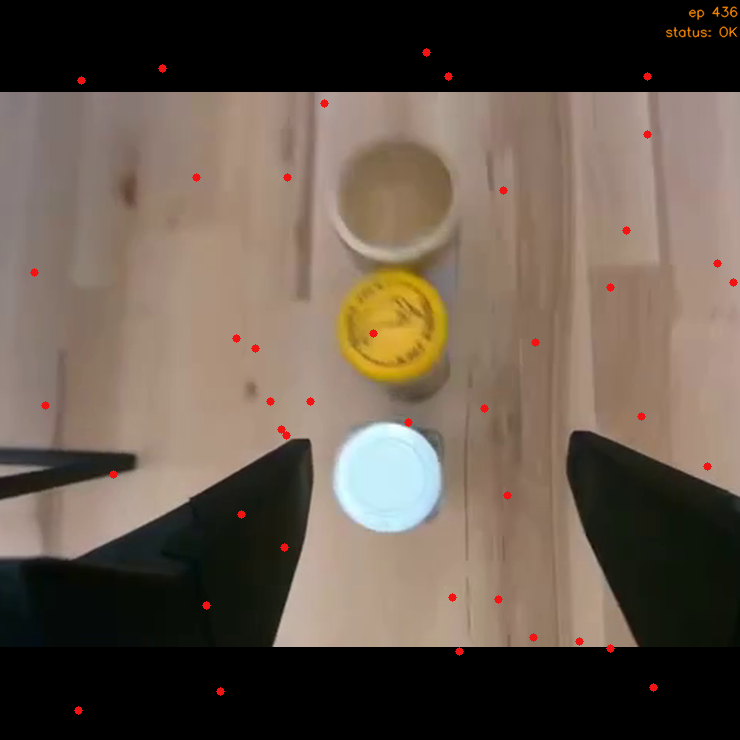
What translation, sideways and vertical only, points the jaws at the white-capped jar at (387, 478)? 1.3 centimetres left / 5.6 centimetres down
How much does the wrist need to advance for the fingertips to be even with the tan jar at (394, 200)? 13.9 centimetres
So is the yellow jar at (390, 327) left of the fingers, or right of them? Left
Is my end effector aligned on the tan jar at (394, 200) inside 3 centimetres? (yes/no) No
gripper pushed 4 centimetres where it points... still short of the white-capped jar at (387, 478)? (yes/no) Yes
